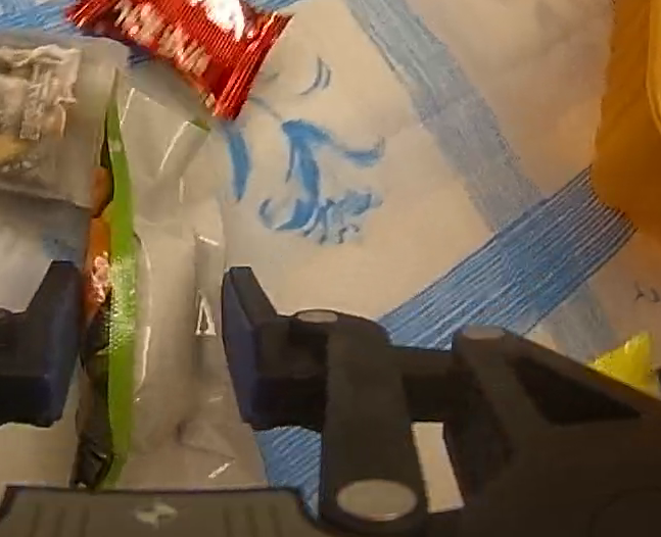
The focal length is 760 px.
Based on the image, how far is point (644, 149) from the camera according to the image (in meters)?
0.21

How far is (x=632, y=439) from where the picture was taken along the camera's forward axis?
75 millimetres

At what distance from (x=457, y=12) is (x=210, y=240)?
5.34 inches

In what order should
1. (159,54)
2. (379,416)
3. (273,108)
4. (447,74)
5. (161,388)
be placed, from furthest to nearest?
(447,74)
(273,108)
(159,54)
(161,388)
(379,416)

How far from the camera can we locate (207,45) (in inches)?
7.24

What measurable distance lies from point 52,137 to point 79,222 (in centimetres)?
2.5

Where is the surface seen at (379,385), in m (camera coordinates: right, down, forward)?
(0.006, 0.014, 0.093)

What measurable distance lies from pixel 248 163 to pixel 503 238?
8.0cm

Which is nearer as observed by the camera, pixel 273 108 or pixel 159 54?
pixel 159 54

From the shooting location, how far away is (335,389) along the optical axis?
0.09 metres

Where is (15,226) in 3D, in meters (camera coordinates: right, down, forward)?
(-0.073, -0.008, 0.167)

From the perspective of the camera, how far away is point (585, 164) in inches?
9.72

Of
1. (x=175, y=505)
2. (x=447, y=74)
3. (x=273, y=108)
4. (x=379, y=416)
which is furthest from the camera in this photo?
(x=447, y=74)

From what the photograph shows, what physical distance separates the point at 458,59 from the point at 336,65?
1.79 inches

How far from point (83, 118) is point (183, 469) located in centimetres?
7.9

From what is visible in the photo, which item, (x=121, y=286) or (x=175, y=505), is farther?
(x=121, y=286)

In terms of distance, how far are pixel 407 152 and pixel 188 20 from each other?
7.3 centimetres

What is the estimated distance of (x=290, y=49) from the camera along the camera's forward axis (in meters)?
0.21

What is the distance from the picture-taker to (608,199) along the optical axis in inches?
9.53

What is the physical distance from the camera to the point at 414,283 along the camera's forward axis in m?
0.21

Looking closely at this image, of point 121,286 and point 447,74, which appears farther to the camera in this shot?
point 447,74

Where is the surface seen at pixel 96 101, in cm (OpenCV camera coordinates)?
(-5.2, -3.7, 16.1)

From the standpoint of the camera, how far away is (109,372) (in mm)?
128
